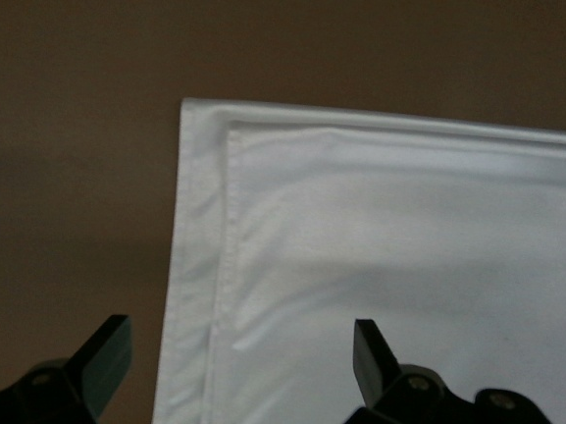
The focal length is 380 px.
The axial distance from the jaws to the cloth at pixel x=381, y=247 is 14.7 cm.
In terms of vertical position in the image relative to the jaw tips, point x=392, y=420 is further down.
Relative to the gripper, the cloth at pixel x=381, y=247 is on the right.
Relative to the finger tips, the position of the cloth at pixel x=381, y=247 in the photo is higher.
